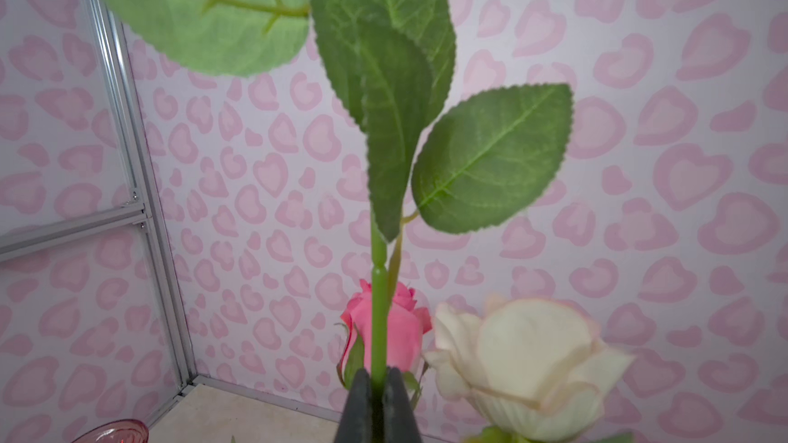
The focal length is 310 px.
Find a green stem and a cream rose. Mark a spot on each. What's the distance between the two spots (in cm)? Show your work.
Green stem: at (378, 340), depth ≈ 8.9 cm
Cream rose: at (529, 363), depth ≈ 11.5 cm
Gap in the image plane ≈ 6.0 cm
Depth gap = 11.5 - 8.9 = 2.6 cm
Distance = sqrt(gap in the image plane^2 + depth gap^2) = sqrt(6.0^2 + 2.6^2) = 6.5 cm
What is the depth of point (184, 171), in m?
0.615
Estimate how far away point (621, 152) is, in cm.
39.0
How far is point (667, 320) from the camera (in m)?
0.414
